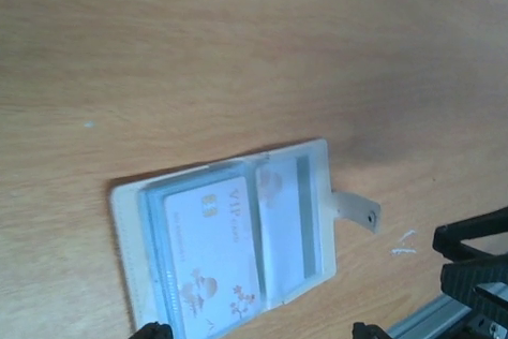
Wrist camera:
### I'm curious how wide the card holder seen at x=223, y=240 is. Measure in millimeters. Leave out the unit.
99

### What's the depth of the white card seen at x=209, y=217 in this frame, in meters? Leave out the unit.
0.228

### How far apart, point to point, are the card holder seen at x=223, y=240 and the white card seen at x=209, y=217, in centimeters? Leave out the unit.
1.7

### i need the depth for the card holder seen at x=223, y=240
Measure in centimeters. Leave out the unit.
23.7

